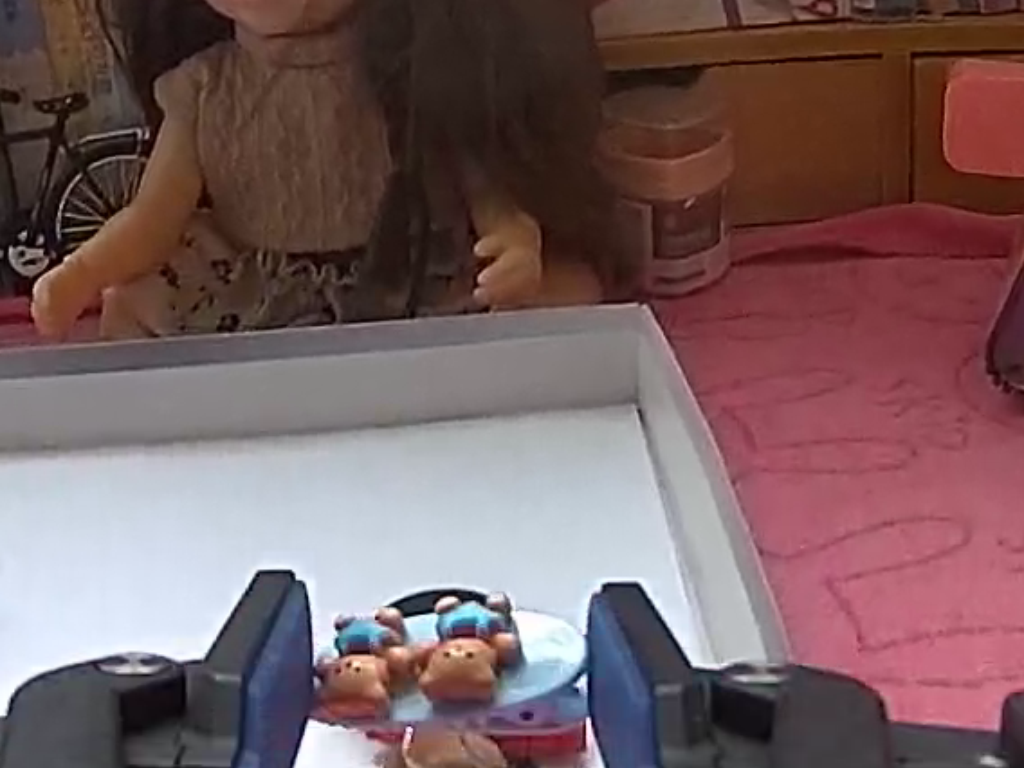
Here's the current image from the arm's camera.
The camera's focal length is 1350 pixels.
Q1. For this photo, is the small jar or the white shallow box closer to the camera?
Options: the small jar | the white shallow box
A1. the white shallow box

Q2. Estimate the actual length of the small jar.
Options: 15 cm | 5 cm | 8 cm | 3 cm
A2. 8 cm

